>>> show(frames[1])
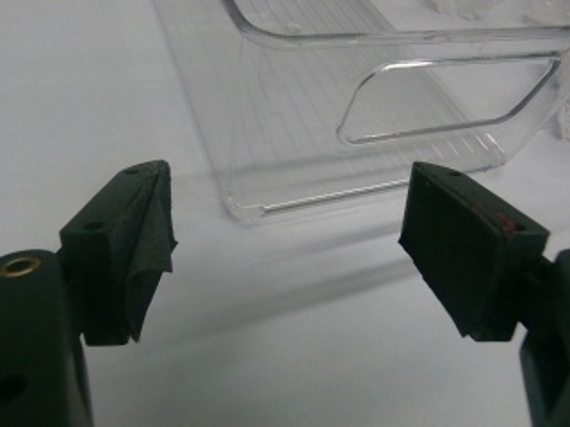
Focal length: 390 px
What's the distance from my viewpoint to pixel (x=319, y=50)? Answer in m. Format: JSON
{"result_m": 0.096}
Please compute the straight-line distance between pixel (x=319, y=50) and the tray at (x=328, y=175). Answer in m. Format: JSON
{"result_m": 0.088}
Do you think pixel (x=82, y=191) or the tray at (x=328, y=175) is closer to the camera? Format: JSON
{"result": "pixel (x=82, y=191)"}
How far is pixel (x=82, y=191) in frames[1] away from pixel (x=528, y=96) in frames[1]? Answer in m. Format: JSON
{"result_m": 0.183}
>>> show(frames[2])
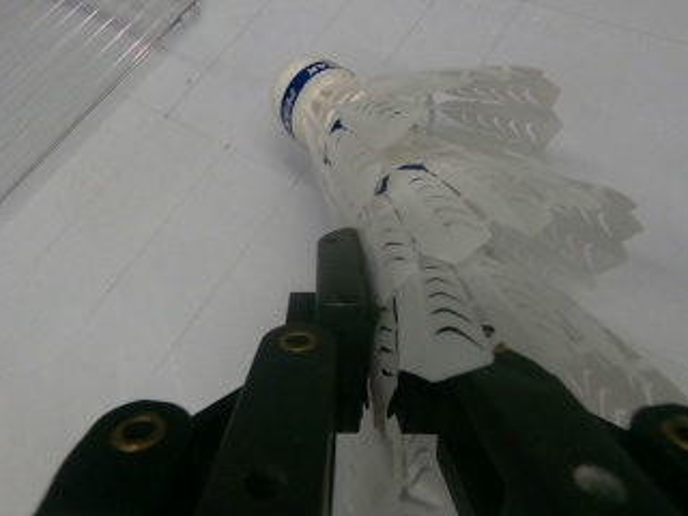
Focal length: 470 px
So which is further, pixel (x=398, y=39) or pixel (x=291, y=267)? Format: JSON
{"result": "pixel (x=398, y=39)"}
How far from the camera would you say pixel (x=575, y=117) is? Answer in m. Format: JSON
{"result_m": 0.147}
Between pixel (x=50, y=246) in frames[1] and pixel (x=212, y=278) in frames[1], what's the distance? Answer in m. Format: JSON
{"result_m": 0.059}
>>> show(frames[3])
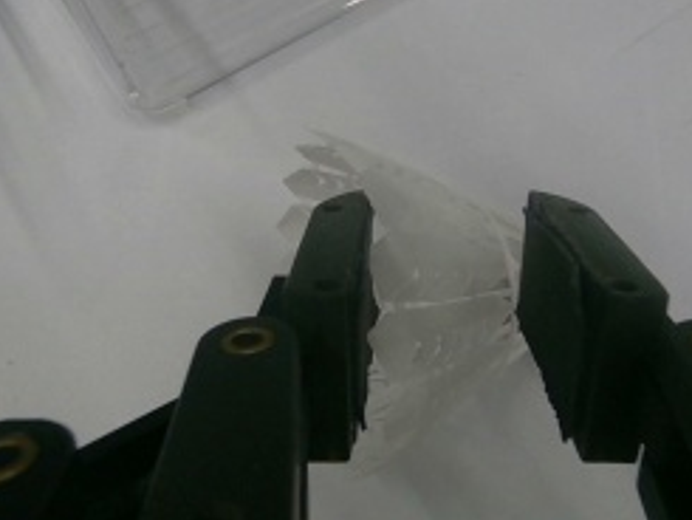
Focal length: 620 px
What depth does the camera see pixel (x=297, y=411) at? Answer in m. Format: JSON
{"result_m": 0.062}
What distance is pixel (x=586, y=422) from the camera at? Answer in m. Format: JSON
{"result_m": 0.076}
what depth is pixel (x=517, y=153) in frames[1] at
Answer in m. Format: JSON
{"result_m": 0.220}
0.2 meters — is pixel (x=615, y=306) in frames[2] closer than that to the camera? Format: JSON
{"result": true}
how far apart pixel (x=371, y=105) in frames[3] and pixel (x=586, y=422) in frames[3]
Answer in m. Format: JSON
{"result_m": 0.122}
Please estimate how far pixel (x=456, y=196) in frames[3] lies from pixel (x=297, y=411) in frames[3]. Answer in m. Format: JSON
{"result_m": 0.105}
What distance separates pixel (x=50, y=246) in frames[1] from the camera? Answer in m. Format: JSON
{"result_m": 0.135}
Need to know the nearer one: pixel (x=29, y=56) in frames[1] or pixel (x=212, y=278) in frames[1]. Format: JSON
{"result": "pixel (x=212, y=278) in frames[1]"}
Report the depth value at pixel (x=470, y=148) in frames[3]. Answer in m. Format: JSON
{"result_m": 0.170}
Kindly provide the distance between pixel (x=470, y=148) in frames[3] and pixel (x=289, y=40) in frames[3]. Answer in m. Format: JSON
{"result_m": 0.065}
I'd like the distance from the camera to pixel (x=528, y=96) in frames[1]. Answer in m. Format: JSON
{"result_m": 0.159}
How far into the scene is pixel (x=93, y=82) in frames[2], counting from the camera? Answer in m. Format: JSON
{"result_m": 0.181}
